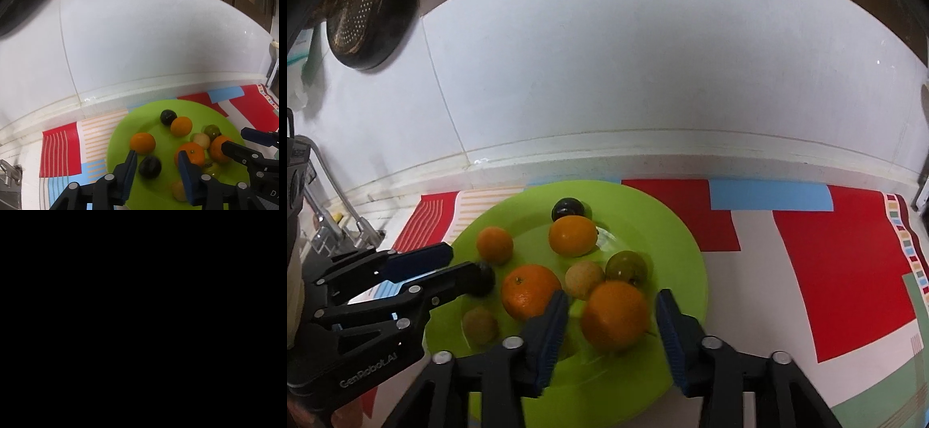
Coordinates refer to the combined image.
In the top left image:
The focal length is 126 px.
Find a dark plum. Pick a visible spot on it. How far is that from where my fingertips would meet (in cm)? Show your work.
Where the fingertips would meet: pixel (157, 154), depth ≈ 13.1 cm
Dark plum: pixel (149, 166), depth ≈ 14.3 cm
Forward = object depth − fingertip depth = 14.3 − 13.1 = 1.2 cm
Right of the fingertips ≈ -0.9 cm
Down from the fingertips ≈ 1.9 cm
Distance = √(forward² + right² + down²) = √(1.2² + (-0.9)² + 1.9²) = 2.4 cm
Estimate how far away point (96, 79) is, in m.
0.187
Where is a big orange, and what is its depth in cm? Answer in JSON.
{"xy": [217, 150], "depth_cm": 15.9}
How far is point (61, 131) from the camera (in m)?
0.184
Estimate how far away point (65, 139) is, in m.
0.178
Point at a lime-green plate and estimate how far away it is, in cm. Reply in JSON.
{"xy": [126, 138], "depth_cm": 18.3}
